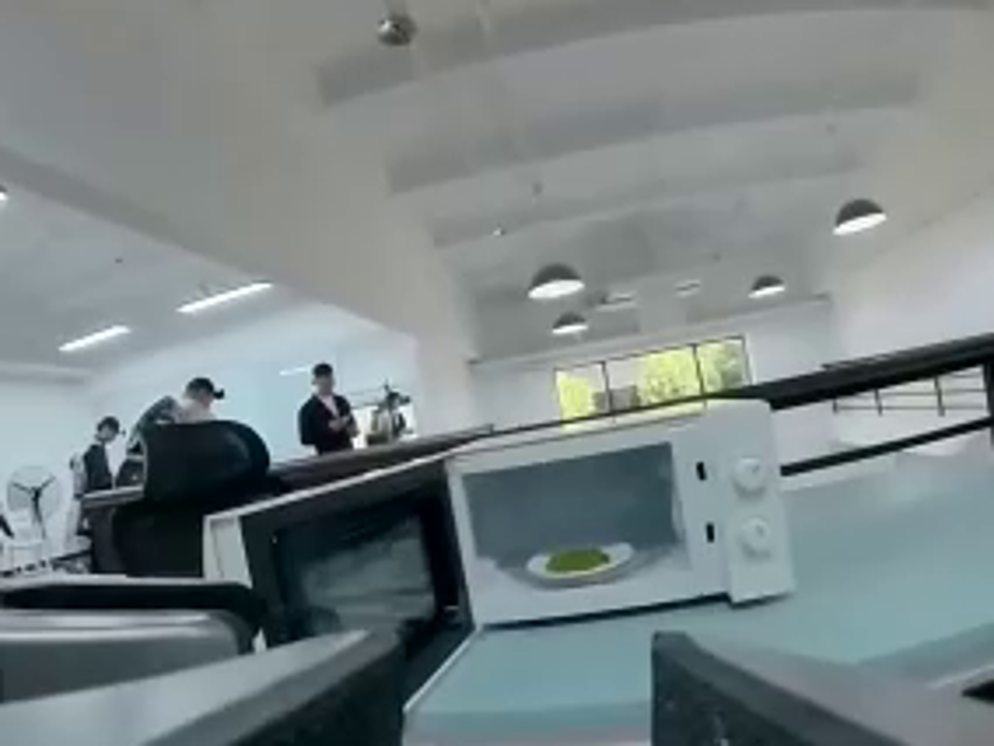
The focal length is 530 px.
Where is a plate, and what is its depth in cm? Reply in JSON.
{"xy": [617, 551], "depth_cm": 75.7}
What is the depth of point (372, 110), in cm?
392.3
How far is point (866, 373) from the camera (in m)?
1.295
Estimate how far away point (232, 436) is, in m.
1.113
